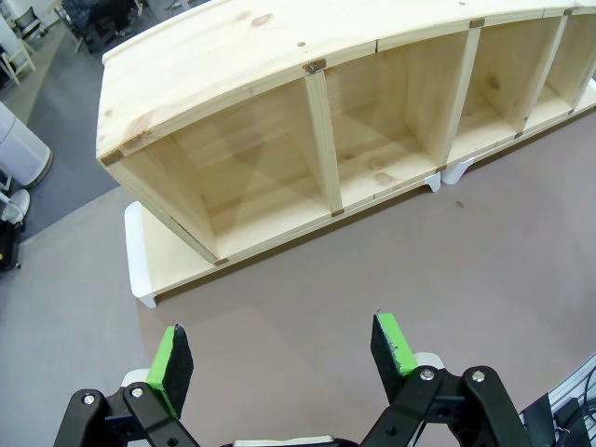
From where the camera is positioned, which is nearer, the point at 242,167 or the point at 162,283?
the point at 162,283

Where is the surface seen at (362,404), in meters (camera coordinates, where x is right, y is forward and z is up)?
(0.093, 0.435, -0.253)

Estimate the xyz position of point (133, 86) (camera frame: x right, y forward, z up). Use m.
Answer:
(-0.169, 0.298, 0.146)

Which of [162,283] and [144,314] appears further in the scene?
[144,314]

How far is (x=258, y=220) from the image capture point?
516 millimetres

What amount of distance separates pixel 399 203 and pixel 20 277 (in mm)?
1786

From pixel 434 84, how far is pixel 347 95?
185 mm

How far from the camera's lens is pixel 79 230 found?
1.335m

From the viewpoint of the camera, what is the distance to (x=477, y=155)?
0.508 m

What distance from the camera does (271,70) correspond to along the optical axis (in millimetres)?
265

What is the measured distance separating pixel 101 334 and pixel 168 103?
1160mm

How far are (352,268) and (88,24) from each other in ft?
8.474

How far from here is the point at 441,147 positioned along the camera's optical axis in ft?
1.503

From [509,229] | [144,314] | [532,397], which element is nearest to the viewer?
[532,397]

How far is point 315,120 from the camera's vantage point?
324 mm

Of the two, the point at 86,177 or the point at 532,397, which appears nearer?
the point at 532,397

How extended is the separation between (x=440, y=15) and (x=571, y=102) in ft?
1.607

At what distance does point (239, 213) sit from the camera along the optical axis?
0.527 metres

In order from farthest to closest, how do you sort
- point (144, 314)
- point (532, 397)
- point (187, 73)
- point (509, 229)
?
point (144, 314) → point (509, 229) → point (532, 397) → point (187, 73)

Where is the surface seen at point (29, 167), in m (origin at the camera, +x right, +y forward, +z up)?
(-1.483, 1.426, 0.338)

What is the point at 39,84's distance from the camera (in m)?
2.133

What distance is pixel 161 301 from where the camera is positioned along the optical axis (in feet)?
1.842

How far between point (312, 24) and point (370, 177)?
0.273m
